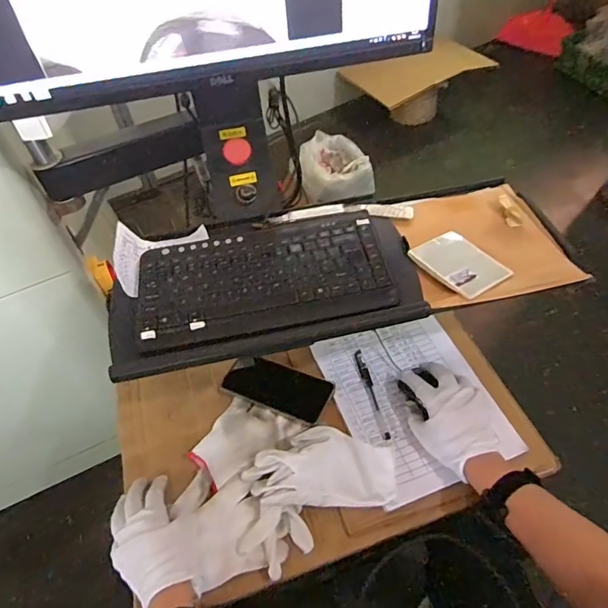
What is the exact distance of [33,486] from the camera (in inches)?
39.63

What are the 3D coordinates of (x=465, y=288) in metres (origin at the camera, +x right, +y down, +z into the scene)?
(0.196, -0.019, 0.551)

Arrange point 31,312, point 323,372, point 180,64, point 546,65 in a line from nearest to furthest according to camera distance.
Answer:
point 180,64
point 323,372
point 31,312
point 546,65

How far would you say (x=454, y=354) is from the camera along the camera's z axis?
70.0 centimetres

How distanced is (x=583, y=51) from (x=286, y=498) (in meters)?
2.395

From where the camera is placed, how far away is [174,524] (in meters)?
0.562

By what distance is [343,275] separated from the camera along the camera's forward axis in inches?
22.12

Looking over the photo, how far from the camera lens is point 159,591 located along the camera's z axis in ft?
1.651

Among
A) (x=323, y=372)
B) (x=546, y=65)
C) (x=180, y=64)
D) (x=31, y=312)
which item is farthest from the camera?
(x=546, y=65)

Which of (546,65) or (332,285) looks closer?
(332,285)

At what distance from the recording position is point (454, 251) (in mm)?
597

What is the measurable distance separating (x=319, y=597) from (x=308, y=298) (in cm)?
35.0

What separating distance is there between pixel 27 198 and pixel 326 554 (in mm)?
645

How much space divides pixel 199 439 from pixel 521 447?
43.9cm

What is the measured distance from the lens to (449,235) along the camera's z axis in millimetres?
615

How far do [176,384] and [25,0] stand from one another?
505 mm

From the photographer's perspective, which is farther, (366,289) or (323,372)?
(323,372)

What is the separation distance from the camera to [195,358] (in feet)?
1.728

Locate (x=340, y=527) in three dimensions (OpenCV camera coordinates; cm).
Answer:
(4.5, 27.8, 56.6)

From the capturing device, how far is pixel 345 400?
0.669m

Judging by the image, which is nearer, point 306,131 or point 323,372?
point 323,372

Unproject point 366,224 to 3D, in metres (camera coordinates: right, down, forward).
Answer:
(0.083, -0.106, 0.610)

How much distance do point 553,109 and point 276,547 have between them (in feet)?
6.562
